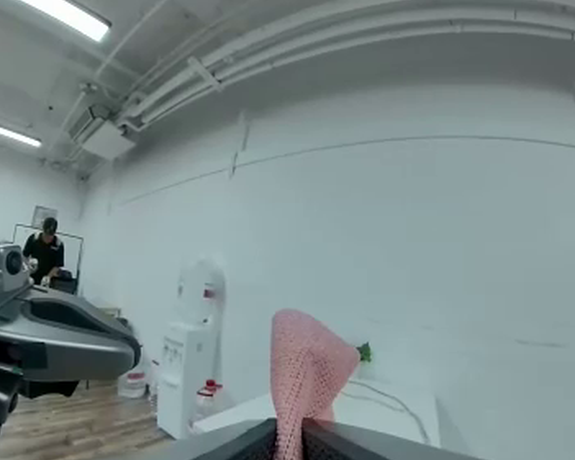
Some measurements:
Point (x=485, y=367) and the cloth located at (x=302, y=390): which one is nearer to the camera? the cloth located at (x=302, y=390)
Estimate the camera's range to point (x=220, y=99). about 2.7 metres
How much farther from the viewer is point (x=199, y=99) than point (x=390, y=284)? about 1.8 metres
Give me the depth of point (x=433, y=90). about 1.5 metres
